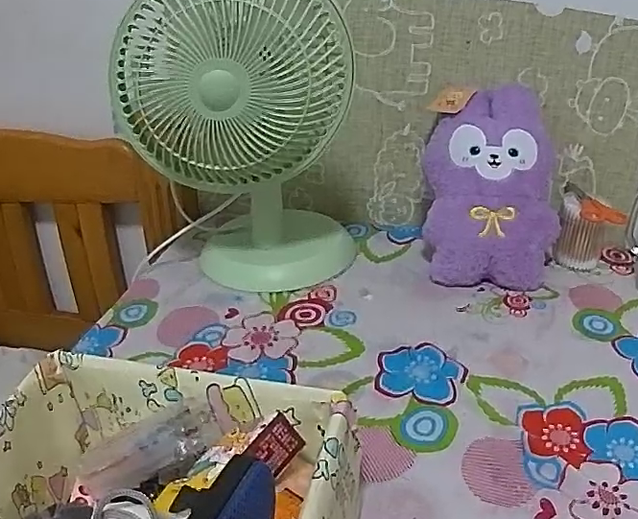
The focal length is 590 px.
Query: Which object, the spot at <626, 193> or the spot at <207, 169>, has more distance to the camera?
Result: the spot at <626, 193>
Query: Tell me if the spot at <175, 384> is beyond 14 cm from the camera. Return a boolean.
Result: true
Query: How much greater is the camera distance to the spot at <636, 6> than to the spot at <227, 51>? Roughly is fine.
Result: 9 cm
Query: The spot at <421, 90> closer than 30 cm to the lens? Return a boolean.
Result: false
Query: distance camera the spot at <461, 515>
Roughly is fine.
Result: 33 cm
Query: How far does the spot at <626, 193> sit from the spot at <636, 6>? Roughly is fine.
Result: 23 cm
